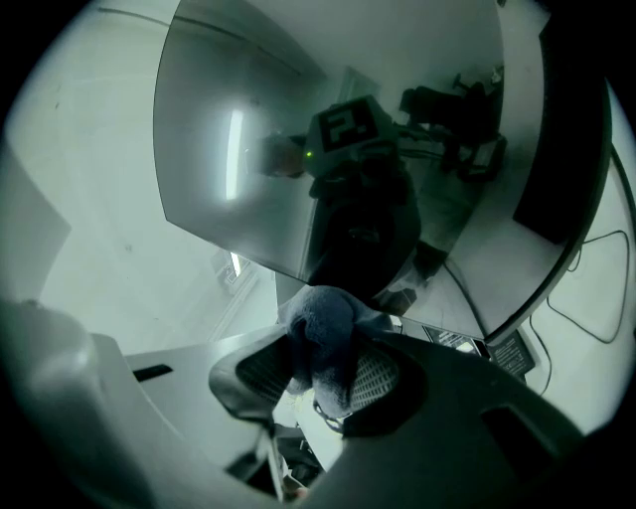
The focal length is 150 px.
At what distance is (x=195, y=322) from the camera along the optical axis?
273.2 centimetres

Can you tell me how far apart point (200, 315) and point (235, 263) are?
65.02 inches

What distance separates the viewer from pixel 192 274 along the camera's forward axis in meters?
2.596

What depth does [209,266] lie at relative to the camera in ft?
10.224

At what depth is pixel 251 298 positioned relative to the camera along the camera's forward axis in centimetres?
385.1

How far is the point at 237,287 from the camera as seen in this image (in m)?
3.651

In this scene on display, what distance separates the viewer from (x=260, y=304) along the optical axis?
12.404 ft

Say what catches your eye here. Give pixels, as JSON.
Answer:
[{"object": "dark blue cloth", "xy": [323, 344]}]

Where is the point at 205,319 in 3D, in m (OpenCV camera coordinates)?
(-2.780, 1.708, 3.050)

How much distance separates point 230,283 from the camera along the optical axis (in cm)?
342.4

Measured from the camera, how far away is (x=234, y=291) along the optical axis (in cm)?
359.4

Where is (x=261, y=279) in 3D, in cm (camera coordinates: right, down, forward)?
(-166.0, 86.7, 435.1)

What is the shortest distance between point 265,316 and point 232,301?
932 millimetres

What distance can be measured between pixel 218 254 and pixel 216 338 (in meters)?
1.988

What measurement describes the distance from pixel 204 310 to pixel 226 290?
800 millimetres
